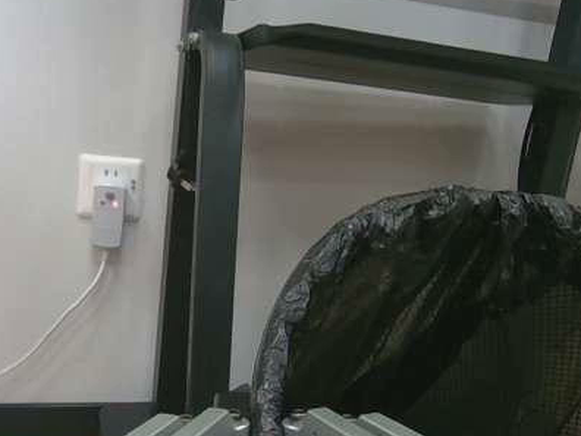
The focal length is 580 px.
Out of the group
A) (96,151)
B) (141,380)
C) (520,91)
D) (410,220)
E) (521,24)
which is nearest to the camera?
(410,220)

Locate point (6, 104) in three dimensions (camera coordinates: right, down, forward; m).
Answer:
(-0.374, -0.150, 0.738)

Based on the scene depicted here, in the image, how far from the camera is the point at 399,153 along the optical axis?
928mm

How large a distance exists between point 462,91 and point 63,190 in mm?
551

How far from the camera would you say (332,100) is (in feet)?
2.874

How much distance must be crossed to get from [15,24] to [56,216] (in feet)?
0.831

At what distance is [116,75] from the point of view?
777 millimetres

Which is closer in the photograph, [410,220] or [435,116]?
[410,220]

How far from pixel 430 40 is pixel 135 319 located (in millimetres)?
608

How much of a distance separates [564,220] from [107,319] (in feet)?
2.305

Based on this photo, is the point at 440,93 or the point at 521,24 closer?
the point at 440,93

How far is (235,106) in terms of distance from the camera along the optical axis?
567mm

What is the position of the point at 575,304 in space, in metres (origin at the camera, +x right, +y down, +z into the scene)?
(0.130, 0.040, 0.276)

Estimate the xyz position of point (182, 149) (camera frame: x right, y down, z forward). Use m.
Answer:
(-0.126, -0.080, 0.672)

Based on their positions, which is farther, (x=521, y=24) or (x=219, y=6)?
(x=521, y=24)

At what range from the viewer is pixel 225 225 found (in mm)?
562

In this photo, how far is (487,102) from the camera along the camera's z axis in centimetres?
90.9

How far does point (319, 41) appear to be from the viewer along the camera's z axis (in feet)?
1.773

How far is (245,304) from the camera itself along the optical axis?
0.893 metres

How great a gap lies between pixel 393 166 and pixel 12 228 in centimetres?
57.5

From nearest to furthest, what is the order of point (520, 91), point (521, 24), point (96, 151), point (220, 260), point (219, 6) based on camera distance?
point (220, 260) → point (219, 6) → point (520, 91) → point (96, 151) → point (521, 24)

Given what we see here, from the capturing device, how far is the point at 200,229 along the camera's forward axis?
1.822 feet

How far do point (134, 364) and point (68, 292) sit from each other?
15.3 centimetres
